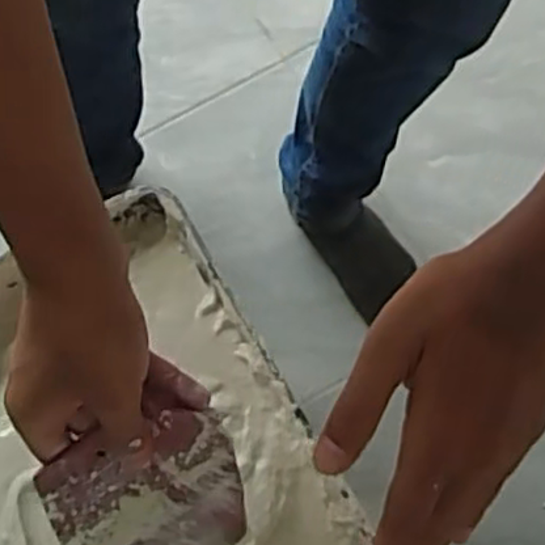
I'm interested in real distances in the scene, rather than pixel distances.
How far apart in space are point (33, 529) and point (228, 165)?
0.669m

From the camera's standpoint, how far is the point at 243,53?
1119 millimetres

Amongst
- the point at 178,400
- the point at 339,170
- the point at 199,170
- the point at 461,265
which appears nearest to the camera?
the point at 461,265

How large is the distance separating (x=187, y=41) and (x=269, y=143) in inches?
6.76

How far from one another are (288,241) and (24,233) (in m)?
0.724

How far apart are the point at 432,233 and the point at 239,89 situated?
0.308 meters

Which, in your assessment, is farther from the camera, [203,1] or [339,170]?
[203,1]

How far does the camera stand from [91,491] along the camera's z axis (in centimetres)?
41.8

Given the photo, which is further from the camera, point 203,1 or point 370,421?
point 203,1

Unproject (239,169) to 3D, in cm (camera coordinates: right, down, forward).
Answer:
(-4.2, -12.9, 107.7)

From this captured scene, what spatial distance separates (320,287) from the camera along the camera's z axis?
103.9 centimetres

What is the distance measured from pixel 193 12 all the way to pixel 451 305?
0.879m

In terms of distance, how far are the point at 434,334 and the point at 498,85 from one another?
85.5cm

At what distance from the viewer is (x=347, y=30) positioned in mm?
726

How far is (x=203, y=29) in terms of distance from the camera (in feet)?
3.676

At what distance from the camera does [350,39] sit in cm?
72.0

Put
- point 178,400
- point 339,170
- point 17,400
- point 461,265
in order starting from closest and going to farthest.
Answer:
1. point 461,265
2. point 17,400
3. point 178,400
4. point 339,170

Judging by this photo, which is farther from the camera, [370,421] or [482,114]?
[482,114]

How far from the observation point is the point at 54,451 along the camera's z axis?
1.348 feet

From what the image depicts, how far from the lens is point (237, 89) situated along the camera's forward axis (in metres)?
1.106

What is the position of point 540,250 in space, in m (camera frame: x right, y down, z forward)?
(0.097, -0.008, 0.317)

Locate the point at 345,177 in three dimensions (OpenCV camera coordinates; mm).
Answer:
(81, -106, 966)

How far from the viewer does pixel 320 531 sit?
484mm
